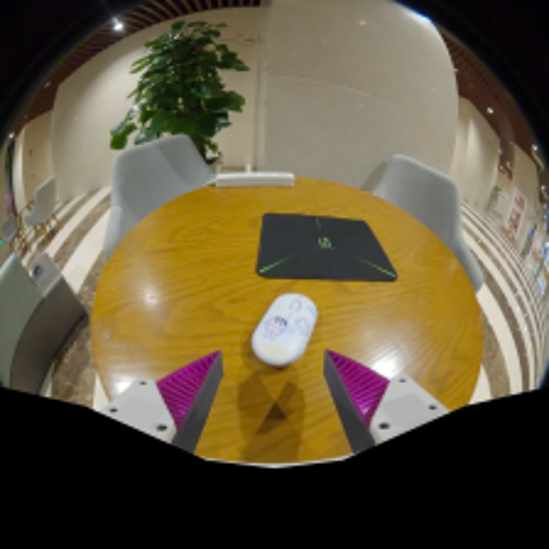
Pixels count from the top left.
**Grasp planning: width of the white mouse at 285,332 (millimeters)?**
57

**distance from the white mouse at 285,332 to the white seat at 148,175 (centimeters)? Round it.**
112

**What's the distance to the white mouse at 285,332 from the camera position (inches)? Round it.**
9

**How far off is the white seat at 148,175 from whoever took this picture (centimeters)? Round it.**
90

